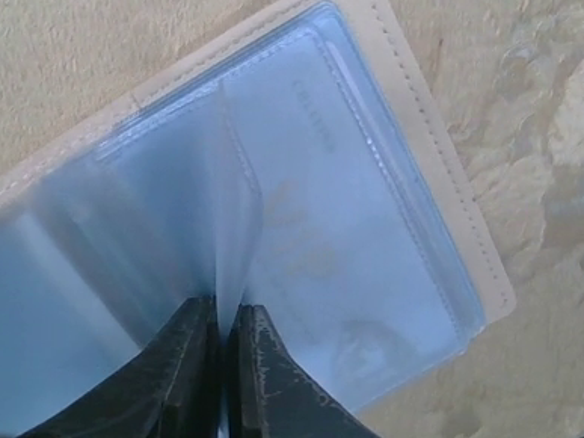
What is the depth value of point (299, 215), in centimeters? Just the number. 15.5
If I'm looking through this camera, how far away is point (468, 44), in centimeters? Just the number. 15.9
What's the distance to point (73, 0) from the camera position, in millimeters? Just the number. 127
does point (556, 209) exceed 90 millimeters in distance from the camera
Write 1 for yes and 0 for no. 1
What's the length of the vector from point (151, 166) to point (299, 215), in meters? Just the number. 0.037
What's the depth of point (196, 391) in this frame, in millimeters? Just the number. 100
